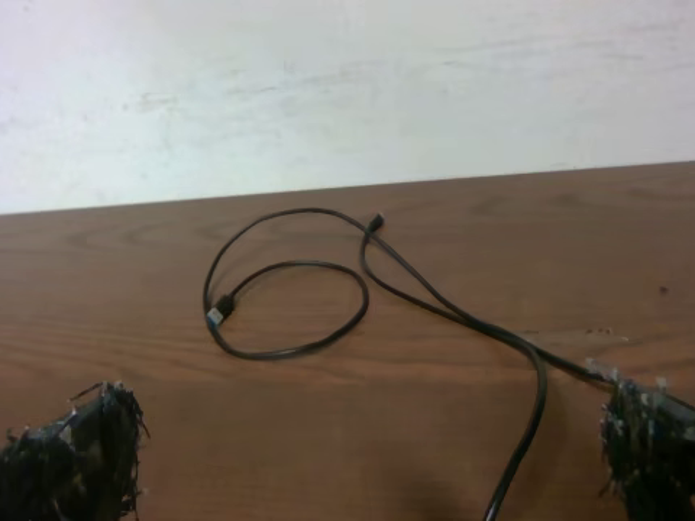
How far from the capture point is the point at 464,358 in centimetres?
33.1

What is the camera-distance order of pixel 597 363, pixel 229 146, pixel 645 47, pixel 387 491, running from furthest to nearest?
pixel 229 146 > pixel 645 47 > pixel 597 363 > pixel 387 491

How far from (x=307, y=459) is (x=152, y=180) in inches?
20.30

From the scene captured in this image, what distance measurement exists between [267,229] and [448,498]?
1.259 feet

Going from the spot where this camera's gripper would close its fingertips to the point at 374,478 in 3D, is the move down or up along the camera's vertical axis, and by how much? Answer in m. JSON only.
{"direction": "down", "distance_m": 0.089}

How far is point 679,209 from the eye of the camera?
447 mm

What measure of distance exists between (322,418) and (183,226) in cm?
38.9

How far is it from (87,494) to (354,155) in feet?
1.770

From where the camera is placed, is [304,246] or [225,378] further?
[304,246]

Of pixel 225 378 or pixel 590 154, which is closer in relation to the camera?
pixel 225 378

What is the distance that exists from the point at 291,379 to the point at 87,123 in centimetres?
50.8

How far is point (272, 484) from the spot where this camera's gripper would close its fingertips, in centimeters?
20.8

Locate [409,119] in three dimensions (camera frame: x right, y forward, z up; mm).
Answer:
(73, 554, 167)

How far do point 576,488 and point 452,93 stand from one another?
0.423 m

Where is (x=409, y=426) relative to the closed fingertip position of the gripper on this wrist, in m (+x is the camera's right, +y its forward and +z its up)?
(0.036, 0.196, -0.069)

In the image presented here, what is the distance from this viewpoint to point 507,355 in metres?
0.327

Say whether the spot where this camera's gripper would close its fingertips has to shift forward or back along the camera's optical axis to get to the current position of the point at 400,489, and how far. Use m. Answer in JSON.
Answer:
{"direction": "forward", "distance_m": 0.161}

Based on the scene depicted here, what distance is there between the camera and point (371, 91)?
54.5 centimetres

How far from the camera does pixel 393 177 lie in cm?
59.7

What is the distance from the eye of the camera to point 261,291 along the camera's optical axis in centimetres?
44.9

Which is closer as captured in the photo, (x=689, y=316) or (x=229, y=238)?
(x=689, y=316)

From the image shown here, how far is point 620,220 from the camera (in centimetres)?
44.8

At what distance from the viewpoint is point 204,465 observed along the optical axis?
0.293m

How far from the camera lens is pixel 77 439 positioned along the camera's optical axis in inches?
2.96

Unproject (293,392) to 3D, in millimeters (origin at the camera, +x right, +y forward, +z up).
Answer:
(-38, 331, -93)

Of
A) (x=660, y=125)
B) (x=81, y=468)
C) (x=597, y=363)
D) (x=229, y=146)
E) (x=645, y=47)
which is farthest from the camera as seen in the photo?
(x=229, y=146)

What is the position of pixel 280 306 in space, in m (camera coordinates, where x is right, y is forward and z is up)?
(-0.060, 0.423, -0.041)
